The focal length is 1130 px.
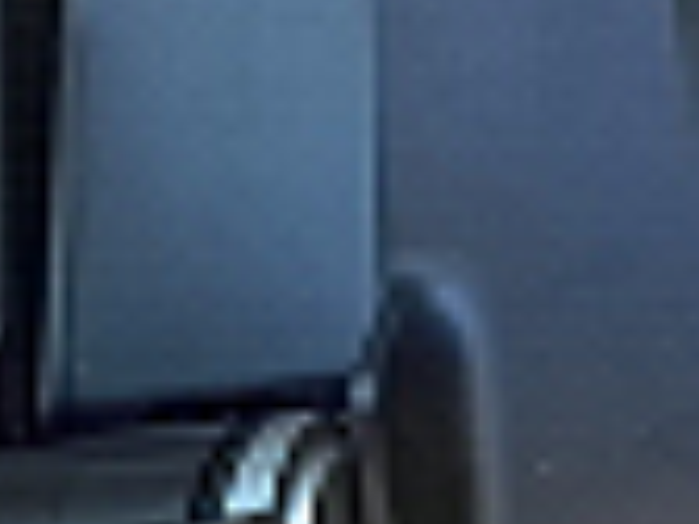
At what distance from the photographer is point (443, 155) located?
45.4cm

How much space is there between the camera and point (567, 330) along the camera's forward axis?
0.41 metres

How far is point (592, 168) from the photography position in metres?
0.42

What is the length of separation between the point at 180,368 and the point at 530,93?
0.659ft

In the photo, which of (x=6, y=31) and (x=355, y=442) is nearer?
(x=355, y=442)

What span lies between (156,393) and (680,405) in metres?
0.24

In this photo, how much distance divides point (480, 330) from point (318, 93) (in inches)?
5.57

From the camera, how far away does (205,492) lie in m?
0.39

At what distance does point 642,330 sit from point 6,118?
0.34 meters

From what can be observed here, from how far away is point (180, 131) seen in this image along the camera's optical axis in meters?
0.55

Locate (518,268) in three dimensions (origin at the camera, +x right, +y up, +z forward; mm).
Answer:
(65, -2, 429)

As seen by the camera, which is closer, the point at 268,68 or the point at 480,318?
the point at 480,318

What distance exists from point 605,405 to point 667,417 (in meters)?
0.02

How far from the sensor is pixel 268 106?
524 millimetres

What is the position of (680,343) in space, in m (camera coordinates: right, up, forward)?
(0.120, -0.029, 0.397)

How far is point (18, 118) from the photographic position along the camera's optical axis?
0.58 metres

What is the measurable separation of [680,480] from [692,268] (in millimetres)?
78

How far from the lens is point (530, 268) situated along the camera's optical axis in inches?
16.79

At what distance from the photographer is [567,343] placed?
16.28 inches

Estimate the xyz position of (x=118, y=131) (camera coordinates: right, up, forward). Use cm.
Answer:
(-10.8, 6.1, 56.9)
